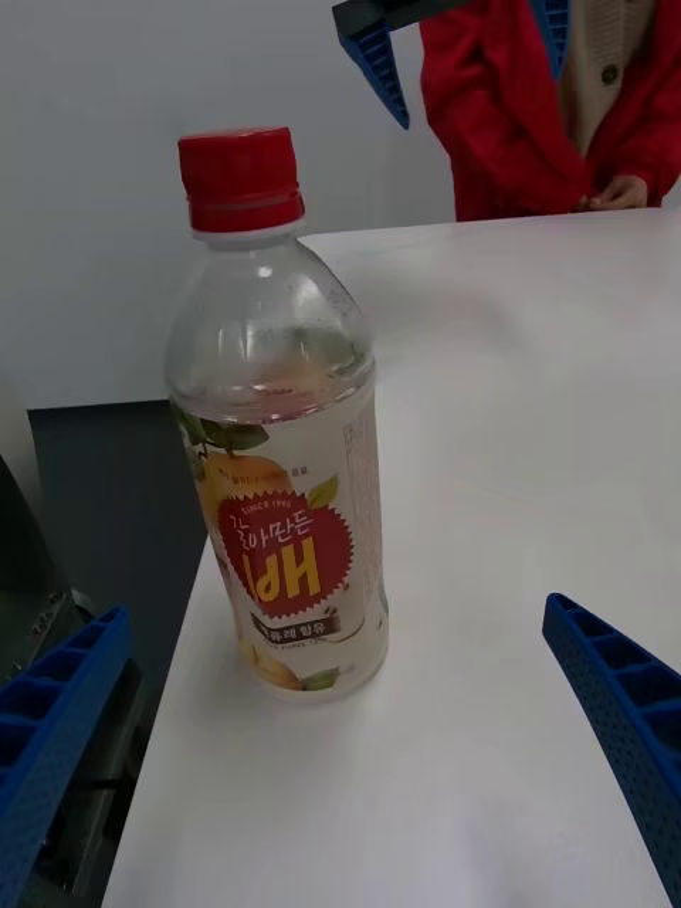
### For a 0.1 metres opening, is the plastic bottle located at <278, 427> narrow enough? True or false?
True.

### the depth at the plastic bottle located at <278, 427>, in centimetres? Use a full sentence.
The plastic bottle located at <278, 427> is at a depth of 15.3 centimetres.

